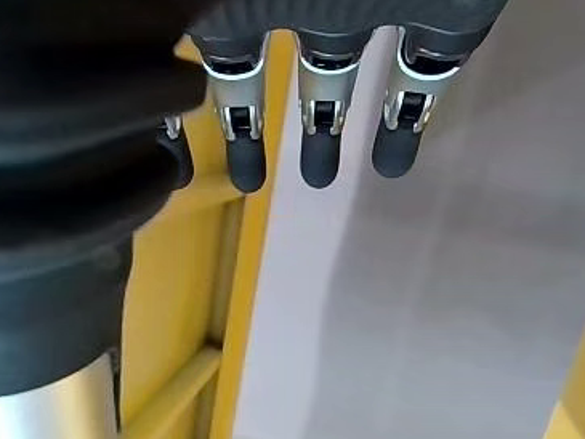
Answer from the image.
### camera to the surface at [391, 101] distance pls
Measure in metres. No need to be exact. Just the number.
0.15

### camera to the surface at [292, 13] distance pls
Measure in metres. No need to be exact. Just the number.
0.09

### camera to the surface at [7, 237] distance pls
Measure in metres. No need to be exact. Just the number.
0.05

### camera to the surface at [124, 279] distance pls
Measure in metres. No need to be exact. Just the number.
0.06

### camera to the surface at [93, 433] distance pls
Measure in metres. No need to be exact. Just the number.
0.06

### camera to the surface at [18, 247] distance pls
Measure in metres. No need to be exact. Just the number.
0.05

